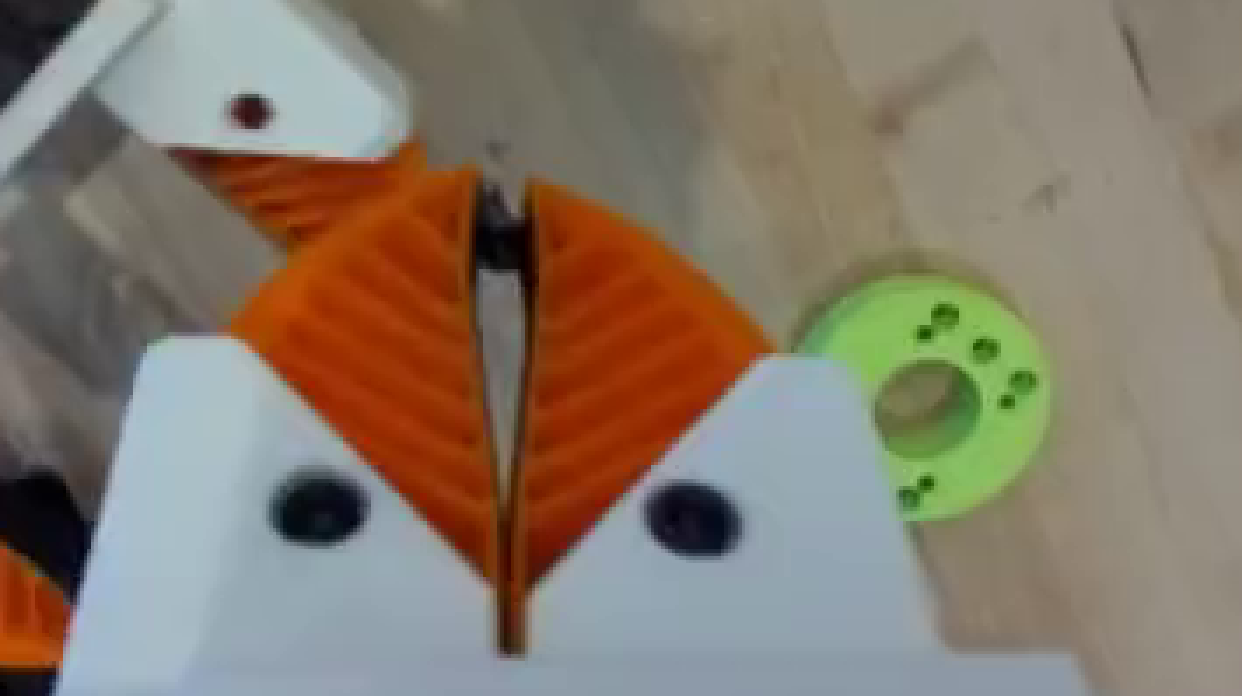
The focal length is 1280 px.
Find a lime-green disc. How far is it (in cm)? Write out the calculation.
Location: (911, 323)
Endpoints: (877, 281), (1007, 484)
Size in pixels = √((1007 − 877)² + (484 − 281)²) = 241 px
Actual size ≈ 8.7 cm
Depth = focal length × actual size ÷ size in pixels = 1280 × 8.7 ÷ 241 = 46.2 cm
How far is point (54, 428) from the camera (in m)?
0.469
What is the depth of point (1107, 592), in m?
0.484
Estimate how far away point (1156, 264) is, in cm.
45.4
